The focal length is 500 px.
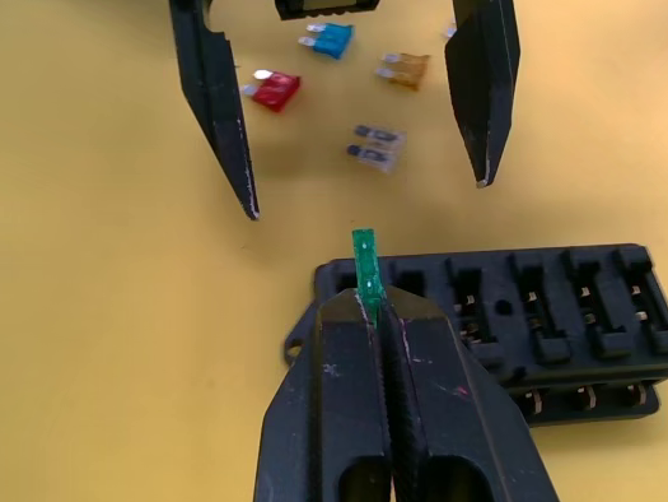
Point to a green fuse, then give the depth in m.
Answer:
(364, 268), 0.109 m

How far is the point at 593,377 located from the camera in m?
0.127

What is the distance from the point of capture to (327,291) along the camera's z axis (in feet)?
0.452

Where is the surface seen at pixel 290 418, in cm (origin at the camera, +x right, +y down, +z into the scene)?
(-0.6, 2.2, 6.4)

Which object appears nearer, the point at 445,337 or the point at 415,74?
the point at 445,337

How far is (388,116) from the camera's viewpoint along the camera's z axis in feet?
0.659

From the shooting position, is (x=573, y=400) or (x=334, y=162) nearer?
(x=573, y=400)

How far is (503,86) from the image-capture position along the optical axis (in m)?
0.150

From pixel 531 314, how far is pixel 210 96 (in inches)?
4.23

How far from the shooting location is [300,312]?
15.7 centimetres

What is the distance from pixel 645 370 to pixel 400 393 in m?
0.092

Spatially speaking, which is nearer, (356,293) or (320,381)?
(320,381)

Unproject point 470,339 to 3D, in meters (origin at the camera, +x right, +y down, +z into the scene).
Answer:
(0.035, 0.023, 0.128)

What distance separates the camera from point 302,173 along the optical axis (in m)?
0.185

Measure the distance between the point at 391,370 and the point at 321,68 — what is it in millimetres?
170

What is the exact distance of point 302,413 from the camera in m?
0.065

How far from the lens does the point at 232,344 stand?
0.489 ft

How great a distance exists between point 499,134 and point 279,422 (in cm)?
12.1
